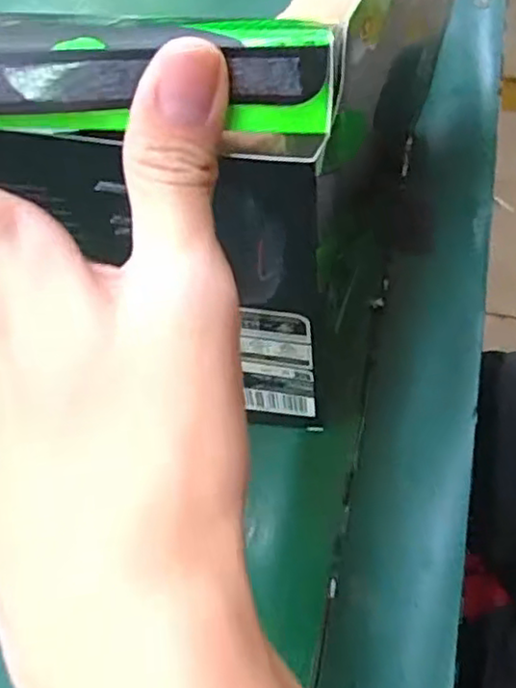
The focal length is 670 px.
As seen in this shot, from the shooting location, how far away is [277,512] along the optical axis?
1.000 ft

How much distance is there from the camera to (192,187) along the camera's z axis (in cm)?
14.4

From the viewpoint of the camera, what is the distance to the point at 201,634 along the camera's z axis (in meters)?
0.13

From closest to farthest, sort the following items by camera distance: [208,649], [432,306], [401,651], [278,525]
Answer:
[208,649] < [401,651] < [278,525] < [432,306]

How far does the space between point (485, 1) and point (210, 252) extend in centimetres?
39.9

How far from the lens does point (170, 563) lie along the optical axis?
13.2cm

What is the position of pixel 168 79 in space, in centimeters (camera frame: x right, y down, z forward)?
(-1.8, -5.5, 13.3)

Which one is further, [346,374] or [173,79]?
[346,374]

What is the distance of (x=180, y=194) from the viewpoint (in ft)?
0.47

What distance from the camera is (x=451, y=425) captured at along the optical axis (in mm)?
311

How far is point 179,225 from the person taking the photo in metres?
0.14

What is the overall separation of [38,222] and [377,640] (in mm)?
215

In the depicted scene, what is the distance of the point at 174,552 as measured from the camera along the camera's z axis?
13.3 cm

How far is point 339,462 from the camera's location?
31.2 cm

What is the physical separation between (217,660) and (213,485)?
0.03 m

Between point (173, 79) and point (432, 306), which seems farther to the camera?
point (432, 306)

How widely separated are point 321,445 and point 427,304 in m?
0.09

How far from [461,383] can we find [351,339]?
5.6cm

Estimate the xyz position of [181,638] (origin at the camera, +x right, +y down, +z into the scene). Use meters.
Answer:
(-0.014, 0.053, 0.130)

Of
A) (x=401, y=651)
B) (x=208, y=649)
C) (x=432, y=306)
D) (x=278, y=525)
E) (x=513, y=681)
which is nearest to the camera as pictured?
(x=208, y=649)

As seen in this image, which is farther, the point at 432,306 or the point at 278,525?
the point at 432,306

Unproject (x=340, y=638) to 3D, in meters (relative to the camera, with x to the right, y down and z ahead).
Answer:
(0.033, 0.114, 0.279)

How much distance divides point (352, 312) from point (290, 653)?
152 mm
